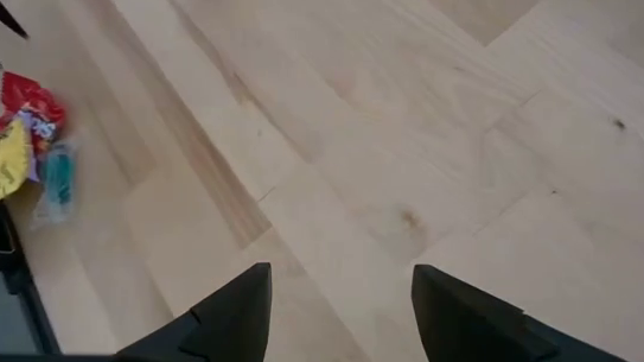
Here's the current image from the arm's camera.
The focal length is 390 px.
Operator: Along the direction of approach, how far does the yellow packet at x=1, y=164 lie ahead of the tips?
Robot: Roughly 216 millimetres ahead of the tips.
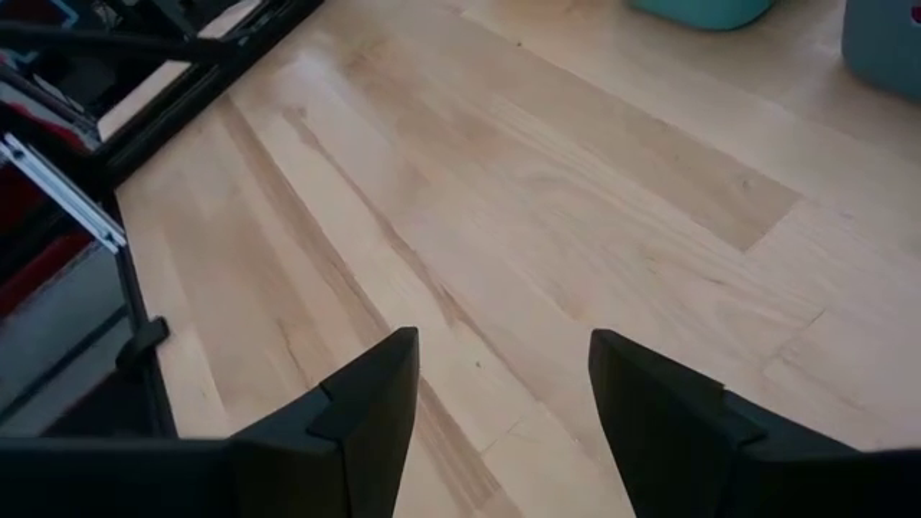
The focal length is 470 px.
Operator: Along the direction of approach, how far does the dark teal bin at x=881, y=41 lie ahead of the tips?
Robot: Roughly 175 millimetres ahead of the tips.
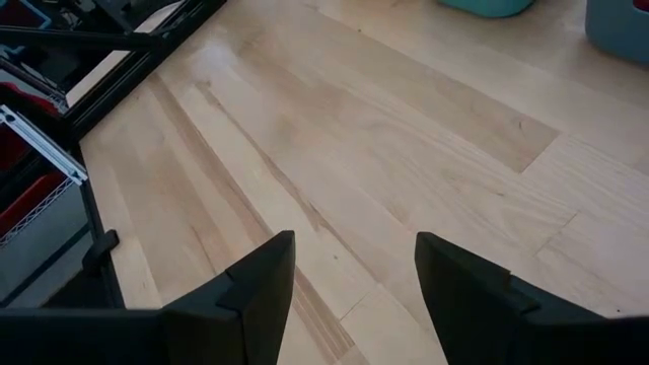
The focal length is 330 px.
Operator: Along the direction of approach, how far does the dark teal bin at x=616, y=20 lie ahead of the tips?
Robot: Roughly 174 millimetres ahead of the tips.
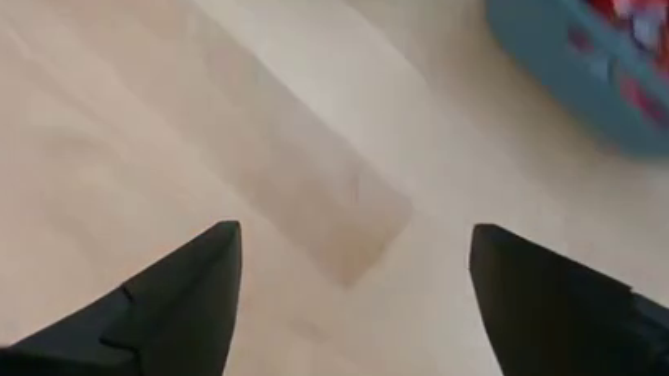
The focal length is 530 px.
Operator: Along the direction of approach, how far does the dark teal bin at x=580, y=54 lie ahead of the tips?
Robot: Roughly 86 millimetres ahead of the tips.
